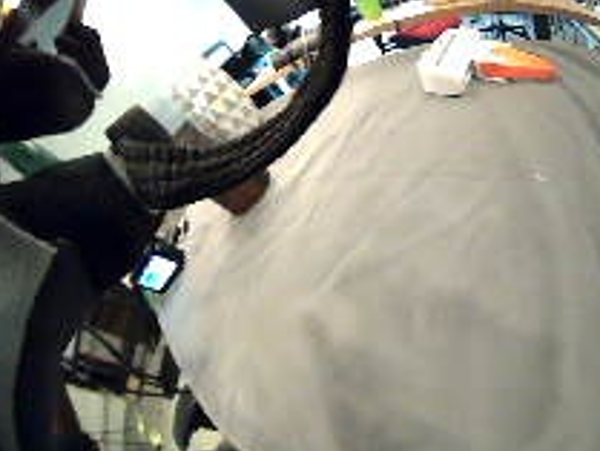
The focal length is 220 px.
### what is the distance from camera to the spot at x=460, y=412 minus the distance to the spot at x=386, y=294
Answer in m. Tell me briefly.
Estimated -0.086 m.

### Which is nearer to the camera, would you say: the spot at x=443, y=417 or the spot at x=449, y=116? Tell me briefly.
The spot at x=443, y=417 is in front.

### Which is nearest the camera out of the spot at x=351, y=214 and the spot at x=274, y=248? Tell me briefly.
The spot at x=351, y=214 is nearer.

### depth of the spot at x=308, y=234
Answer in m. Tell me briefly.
That's 0.283 m.

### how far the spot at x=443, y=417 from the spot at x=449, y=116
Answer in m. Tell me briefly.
Roughly 0.330 m.

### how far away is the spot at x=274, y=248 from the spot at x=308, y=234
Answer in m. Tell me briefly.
Just about 0.059 m.

